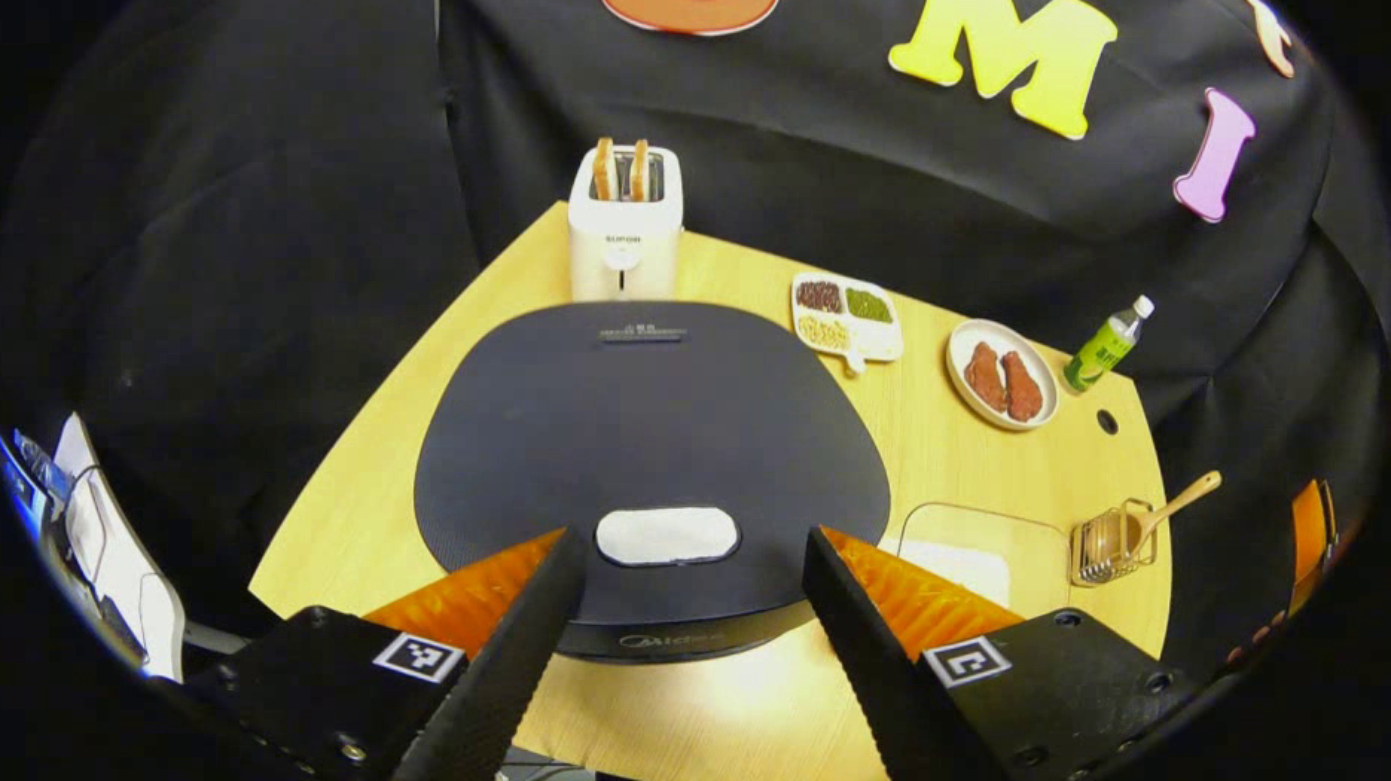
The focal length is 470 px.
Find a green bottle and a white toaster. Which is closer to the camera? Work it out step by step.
Green bottle: pixel (1109, 342), depth ≈ 50.4 cm
White toaster: pixel (624, 223), depth ≈ 44.6 cm
Depths: 44.6 < 50.4
Closer: white toaster
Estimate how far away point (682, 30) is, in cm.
52.5
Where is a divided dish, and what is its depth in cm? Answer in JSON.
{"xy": [847, 317], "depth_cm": 60.5}
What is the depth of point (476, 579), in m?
0.103
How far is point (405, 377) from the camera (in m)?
0.439
